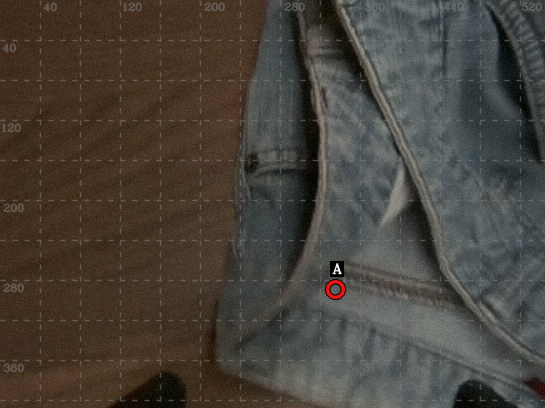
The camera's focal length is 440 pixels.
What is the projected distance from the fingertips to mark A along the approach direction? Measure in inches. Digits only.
4.1
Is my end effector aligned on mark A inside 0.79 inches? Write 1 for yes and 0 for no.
0
